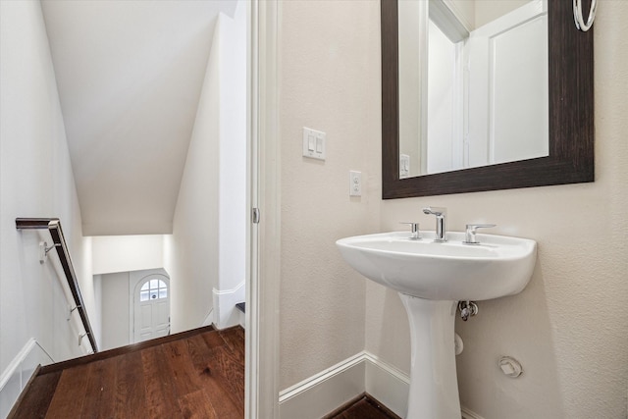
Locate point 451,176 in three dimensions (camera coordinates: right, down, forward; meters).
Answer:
(0.52, -0.13, 0.96)

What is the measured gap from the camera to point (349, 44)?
45.8 inches

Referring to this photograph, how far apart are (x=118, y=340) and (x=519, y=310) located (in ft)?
22.4

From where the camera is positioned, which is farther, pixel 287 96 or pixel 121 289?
pixel 121 289

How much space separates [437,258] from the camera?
0.55m

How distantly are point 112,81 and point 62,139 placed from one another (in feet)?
2.36

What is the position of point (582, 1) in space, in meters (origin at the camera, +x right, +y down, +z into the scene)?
(0.70, -0.55, 0.67)

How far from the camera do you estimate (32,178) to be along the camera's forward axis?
1550 millimetres

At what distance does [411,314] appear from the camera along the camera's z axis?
856mm

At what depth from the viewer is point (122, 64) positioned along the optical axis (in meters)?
2.04

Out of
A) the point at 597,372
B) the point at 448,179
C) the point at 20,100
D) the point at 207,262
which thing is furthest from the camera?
the point at 207,262

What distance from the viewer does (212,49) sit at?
2.16 m

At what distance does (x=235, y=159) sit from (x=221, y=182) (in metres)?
0.23

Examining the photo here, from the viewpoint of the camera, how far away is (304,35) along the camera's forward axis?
1.02 m

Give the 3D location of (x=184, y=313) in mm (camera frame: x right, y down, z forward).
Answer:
(-1578, 1272, 3133)

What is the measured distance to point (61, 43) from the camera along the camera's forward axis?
1880 millimetres

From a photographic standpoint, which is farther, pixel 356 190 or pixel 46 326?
pixel 46 326

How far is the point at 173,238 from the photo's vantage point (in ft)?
12.8

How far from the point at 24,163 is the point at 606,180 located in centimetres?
247

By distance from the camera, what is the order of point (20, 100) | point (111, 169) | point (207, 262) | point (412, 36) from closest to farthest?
point (412, 36) < point (20, 100) < point (207, 262) < point (111, 169)

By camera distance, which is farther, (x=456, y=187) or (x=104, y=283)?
(x=104, y=283)

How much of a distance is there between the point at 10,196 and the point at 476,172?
2.06 m

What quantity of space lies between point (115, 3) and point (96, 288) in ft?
15.3
